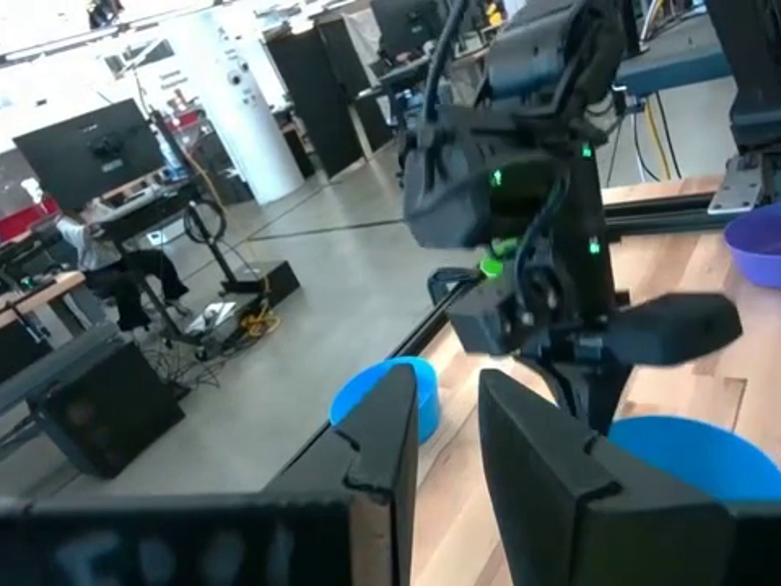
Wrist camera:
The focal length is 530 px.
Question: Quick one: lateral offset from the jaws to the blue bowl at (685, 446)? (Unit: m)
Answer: Right by 0.174 metres.

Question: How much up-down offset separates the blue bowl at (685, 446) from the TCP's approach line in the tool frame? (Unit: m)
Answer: Down by 0.153 metres.

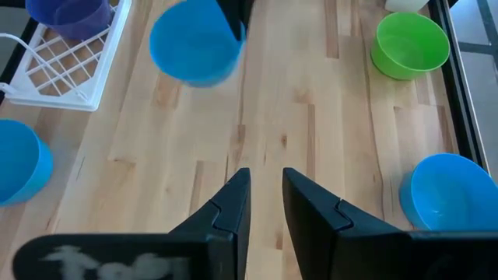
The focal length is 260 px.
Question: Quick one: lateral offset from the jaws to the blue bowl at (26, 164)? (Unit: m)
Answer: Left by 0.323 metres.

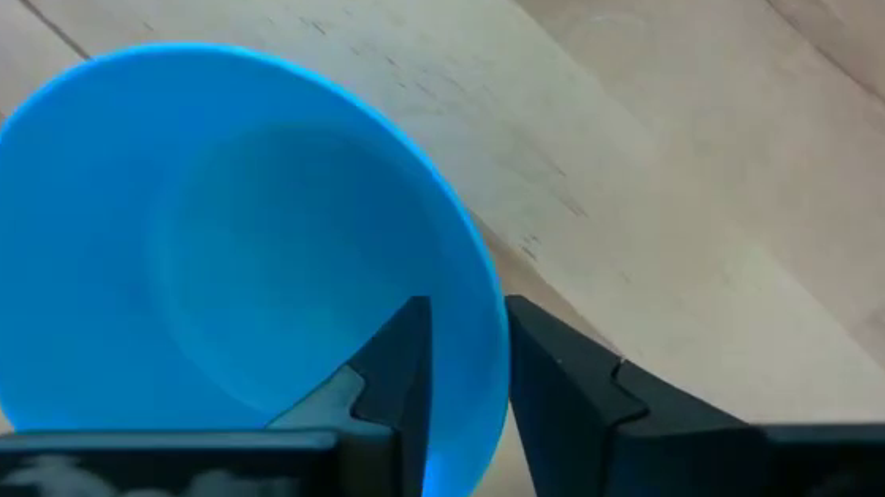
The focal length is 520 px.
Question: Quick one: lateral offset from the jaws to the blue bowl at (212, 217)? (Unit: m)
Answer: Left by 0.071 metres.

